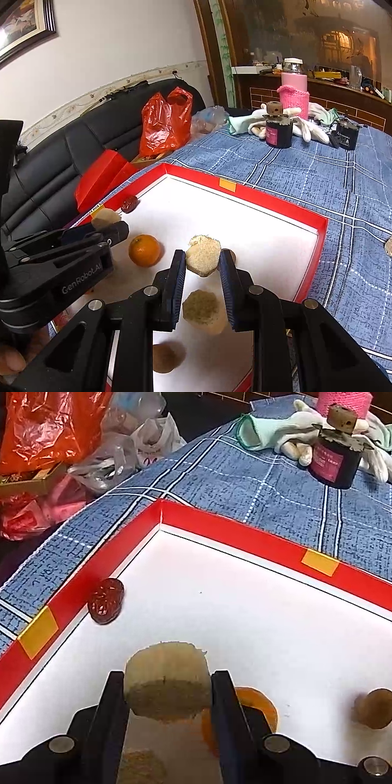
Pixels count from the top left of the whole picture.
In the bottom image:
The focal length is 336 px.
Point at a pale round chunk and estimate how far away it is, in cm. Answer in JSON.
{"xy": [167, 683], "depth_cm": 10.3}
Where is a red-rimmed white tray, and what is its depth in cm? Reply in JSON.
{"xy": [391, 593], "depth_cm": 19.9}
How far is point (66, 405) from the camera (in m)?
0.644
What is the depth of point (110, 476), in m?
0.751
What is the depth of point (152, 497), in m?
0.270
